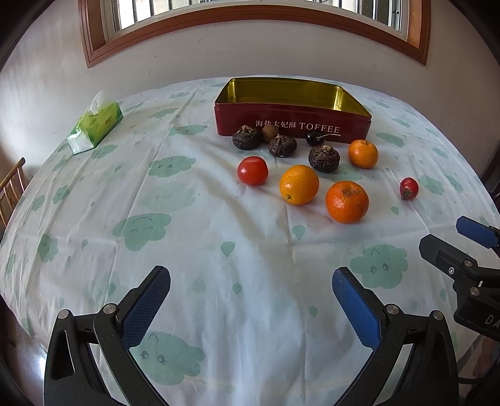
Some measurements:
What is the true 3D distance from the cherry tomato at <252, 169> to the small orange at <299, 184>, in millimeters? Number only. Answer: 49
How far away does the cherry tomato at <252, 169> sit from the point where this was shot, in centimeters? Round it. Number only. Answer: 19
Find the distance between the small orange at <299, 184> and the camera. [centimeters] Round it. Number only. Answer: 17
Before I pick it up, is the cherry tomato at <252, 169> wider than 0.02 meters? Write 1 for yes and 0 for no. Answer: 1
